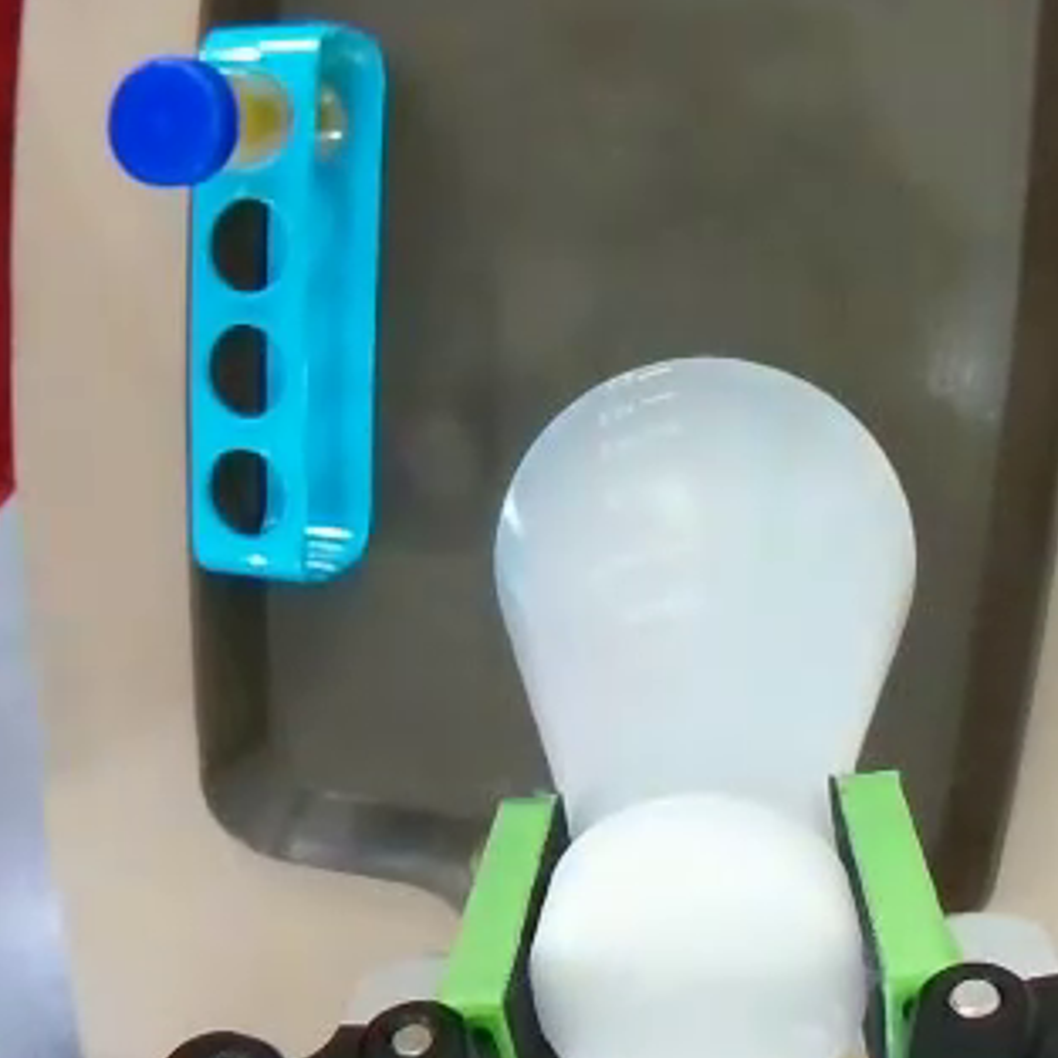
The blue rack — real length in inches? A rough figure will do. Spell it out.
seven inches
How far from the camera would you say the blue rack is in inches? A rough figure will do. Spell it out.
fourteen inches
